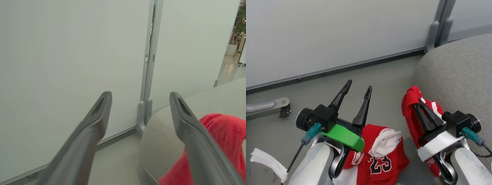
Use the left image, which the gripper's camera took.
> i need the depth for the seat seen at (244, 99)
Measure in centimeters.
~60.0 centimeters
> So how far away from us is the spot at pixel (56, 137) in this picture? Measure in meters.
~0.605 meters
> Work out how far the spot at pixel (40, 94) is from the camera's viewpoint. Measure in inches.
~20.1 inches
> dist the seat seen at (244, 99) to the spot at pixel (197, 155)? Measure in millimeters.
~742 millimeters
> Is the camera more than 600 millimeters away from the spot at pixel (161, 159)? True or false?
false
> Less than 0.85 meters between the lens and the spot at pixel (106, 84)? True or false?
true
